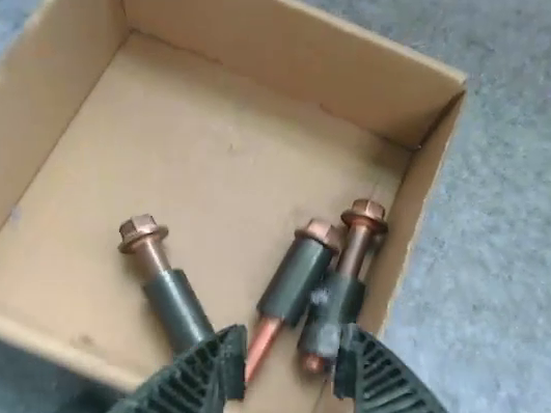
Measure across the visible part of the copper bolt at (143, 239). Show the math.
True size ≈ 2.5 cm
Edges: (128, 220), (168, 269)
Apparent size = √((168 - 128)² + (269 - 220)²) = 63 px
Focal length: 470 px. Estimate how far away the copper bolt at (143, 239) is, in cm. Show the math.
Distance from the camera = focal length × true size / apparent size = 470 × 2.5 / 63 = 18.7 cm
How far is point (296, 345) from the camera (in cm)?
19.4
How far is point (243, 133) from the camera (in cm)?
21.7
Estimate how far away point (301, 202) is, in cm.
21.1
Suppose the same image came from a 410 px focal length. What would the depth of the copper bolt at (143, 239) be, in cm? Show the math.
Distance from the camera = focal length × true size / apparent size = 410 × 2.5 / 63 = 16.3 cm
